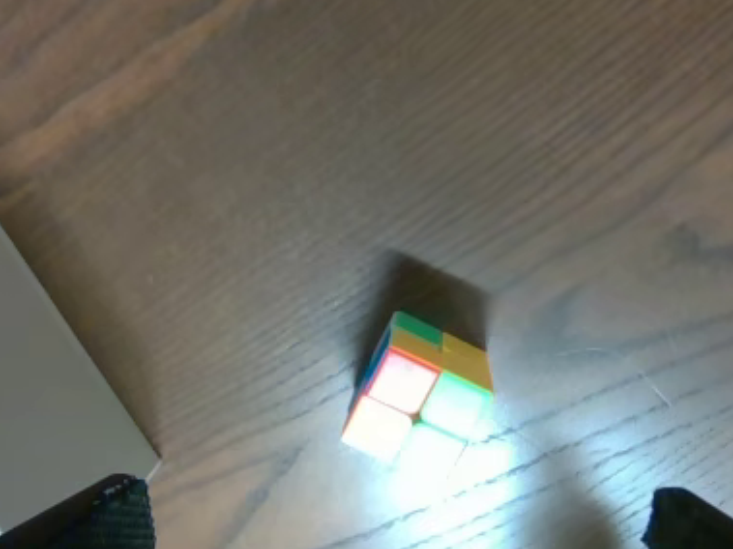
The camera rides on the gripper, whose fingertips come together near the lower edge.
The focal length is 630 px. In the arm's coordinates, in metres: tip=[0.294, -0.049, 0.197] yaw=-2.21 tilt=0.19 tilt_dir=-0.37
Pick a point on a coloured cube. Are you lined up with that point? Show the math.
Coloured cube: pixel (428, 383)
Spot straight below the gripper: (419, 265)
Offset right in the image ≈ 0.005 m
Offset up in the image ≈ -0.041 m
Image right, in the arm's axes = (cos(yaw), sin(yaw)) = (cos(-2.21), sin(-2.21)) = (-0.597, -0.803)
Image up, in the arm's axes = (-sin(yaw), cos(yaw)) = (0.803, -0.597)
Move = offset right × image right + offset up × image up = 0.005 × (-0.597, -0.803) + (-0.041) × (0.803, -0.597) = (-0.036, 0.020) m
New position = tip + move = (0.294, -0.049) + (-0.036, 0.020) = (0.258, -0.029) m
Length of the move = √((-0.036)² + 0.020²) = 0.041 m
Lined up (within 0.02 m)? 0.041 ≥ 0.02, so no
